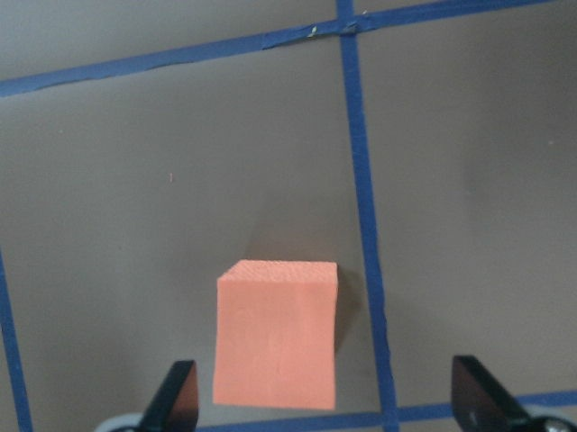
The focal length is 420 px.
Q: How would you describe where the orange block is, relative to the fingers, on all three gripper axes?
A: Left 0.019 m, then up 0.012 m, then forward 0.038 m
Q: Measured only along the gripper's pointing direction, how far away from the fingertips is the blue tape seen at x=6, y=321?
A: 0.109 m
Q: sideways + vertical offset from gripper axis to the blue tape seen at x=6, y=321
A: Left 0.199 m, then down 0.023 m
